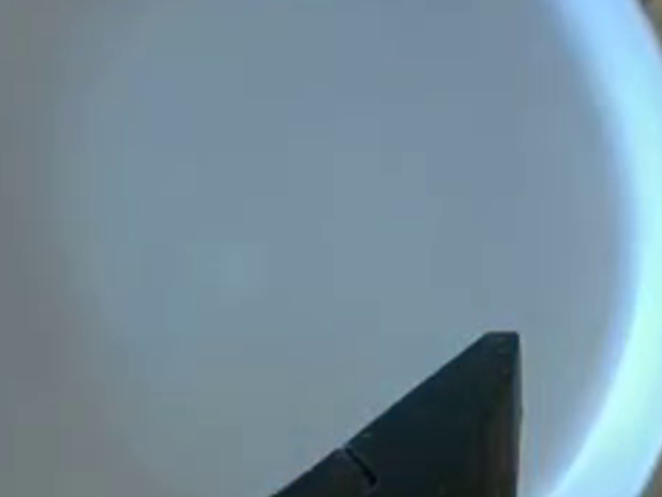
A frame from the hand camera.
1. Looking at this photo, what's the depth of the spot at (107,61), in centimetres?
18.2 centimetres
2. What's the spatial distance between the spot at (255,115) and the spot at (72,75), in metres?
0.033 metres
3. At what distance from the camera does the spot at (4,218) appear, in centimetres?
19.4 centimetres
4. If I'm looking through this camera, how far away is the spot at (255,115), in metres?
0.181 metres
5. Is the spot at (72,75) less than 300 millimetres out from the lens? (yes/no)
yes
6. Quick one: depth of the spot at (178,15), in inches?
7.0 inches
